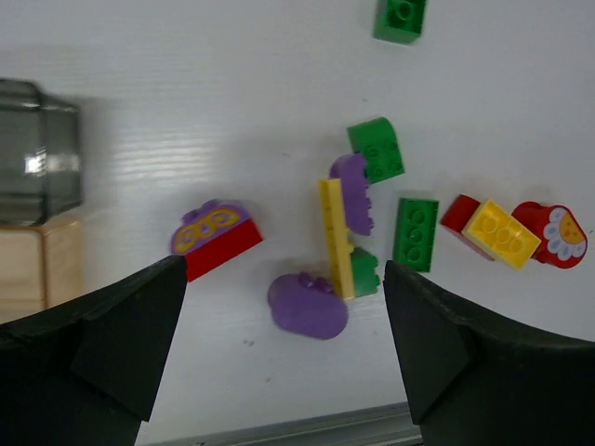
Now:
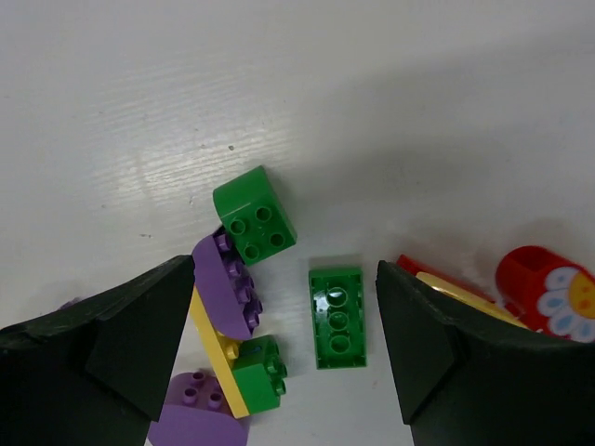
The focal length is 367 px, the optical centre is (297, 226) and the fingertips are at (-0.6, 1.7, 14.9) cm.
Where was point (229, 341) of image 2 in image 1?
[350, 239]
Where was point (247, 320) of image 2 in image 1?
[368, 222]
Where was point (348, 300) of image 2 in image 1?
[425, 221]
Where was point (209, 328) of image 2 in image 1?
[343, 224]
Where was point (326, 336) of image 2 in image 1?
[406, 247]
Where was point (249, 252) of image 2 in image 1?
[377, 172]
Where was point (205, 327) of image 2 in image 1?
[340, 223]
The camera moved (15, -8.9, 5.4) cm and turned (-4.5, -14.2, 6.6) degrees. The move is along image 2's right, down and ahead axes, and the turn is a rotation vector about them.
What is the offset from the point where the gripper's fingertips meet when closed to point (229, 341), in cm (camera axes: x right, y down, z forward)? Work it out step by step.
Match in image 1: (350, 239)
Lens distortion: small
Corrected for the turn = (350, 239) rotated by (4.5, 14.2, -6.6) degrees = (448, 198)
Disparity in x = 448 − 229 = 219 px
Pixels from centre = 448 − 297 = 151 px
Depth = (focal length × move right − pixels from centre × move ahead) / disparity = (367 × 15 − 151 × 5.4) / 219 = (5505 − 815.4) / 219 = 4689.6 / 219 = 21.4 cm
Right of the camera = (x − centre x) × depth / focal length = (229 − 297) × 21.4 / 367 = -4.0 cm
Down from the camera = (y − centre y) × depth / focal length = (341 − 226) × 21.4 / 367 = 6.7 cm
From the fingertips = (right, down, depth) − fingertips = (-4.0, 6.7, 21.4) − (-0.6, 1.7, 14.9) = (-3.4, 5.0, 6.5) cm
Would closing now pinch that exact spot? no
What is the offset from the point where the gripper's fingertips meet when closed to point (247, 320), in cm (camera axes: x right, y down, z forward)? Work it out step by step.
Match in image 1: (368, 222)
Lens distortion: small
Corrected for the turn = (368, 222) rotated by (4.5, 14.2, -6.6) degrees = (467, 177)
Disparity in x = 467 − 247 = 220 px
Pixels from centre = 467 − 297 = 170 px
Depth = (focal length × move right − pixels from centre × move ahead) / disparity = (367 × 15 − 170 × 5.4) / 220 = (5505 − 918) / 220 = 4587 / 220 = 20.9 cm
Right of the camera = (x − centre x) × depth / focal length = (247 − 297) × 20.9 / 367 = -2.8 cm
Down from the camera = (y − centre y) × depth / focal length = (320 − 226) × 20.9 / 367 = 5.4 cm
From the fingertips = (right, down, depth) − fingertips = (-2.8, 5.4, 20.9) − (-0.6, 1.7, 14.9) = (-2.2, 3.7, 6.0) cm
Would closing now pinch that exact spot? no
